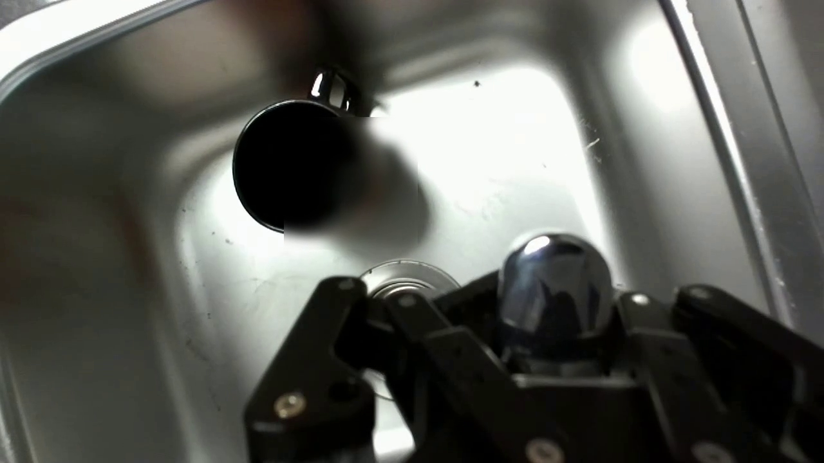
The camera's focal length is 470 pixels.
I'm curious how wide the black mug is. Report lengths in cm. Just the number. Answer: 7.0
What's the biggest dimension of the black mug in cm? Just the number. Answer: 11.6
how far the drain at column 402, row 277 from the black mug at column 290, row 163
Report lengths in cm. Just the number. Answer: 14.4
